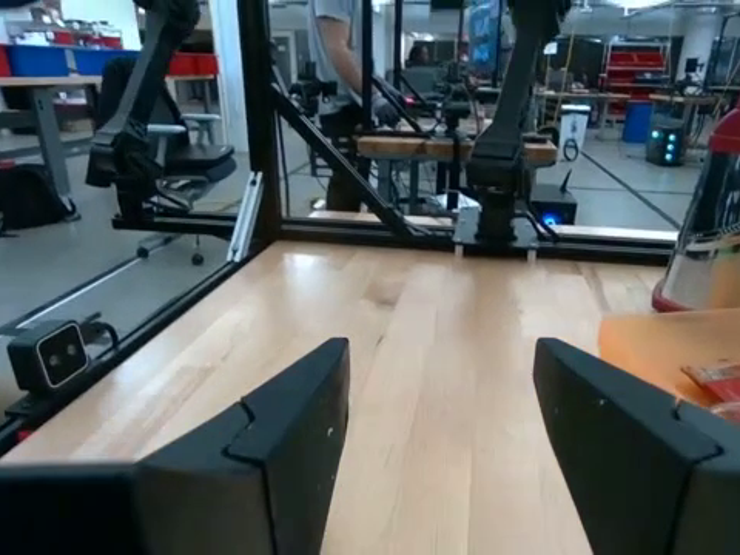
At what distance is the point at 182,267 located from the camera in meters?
2.987

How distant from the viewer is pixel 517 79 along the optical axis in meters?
0.696

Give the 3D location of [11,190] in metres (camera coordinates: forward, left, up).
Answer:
(3.483, 2.392, 0.583)

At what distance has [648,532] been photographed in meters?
0.066

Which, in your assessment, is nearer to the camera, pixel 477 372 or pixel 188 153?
pixel 477 372

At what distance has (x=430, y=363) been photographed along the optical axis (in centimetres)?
46.8

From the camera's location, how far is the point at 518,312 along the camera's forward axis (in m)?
0.566

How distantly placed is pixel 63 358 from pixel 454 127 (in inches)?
69.96

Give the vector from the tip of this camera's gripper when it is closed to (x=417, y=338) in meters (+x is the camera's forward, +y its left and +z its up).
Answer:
(0.404, -0.032, -0.044)

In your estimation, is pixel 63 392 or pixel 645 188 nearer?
pixel 63 392

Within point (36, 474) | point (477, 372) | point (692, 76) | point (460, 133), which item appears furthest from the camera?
point (692, 76)

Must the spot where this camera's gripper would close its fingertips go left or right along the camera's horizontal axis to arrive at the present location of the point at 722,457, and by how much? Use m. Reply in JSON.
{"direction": "right", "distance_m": 0.024}

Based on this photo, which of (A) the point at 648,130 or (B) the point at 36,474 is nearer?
(B) the point at 36,474

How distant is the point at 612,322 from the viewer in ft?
1.309

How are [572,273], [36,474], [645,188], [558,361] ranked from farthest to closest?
[645,188], [572,273], [558,361], [36,474]

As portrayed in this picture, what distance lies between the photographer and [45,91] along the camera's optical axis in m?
3.578

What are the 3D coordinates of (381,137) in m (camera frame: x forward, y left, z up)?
(2.038, -0.052, 0.569)

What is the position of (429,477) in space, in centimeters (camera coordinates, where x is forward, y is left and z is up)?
(33.6, -4.1, -13.5)

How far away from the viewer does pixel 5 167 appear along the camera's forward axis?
11.230 ft

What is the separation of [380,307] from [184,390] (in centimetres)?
23.1

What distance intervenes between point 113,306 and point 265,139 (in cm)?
208.7

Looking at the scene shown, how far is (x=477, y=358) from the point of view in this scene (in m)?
0.475

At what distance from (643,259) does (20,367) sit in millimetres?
739

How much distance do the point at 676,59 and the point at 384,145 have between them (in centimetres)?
490.4

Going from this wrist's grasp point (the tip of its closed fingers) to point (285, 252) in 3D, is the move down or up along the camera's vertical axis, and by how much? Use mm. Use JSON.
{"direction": "up", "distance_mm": 56}

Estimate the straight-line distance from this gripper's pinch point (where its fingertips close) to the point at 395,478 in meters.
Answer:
0.256

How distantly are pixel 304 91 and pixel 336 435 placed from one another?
6.895 ft
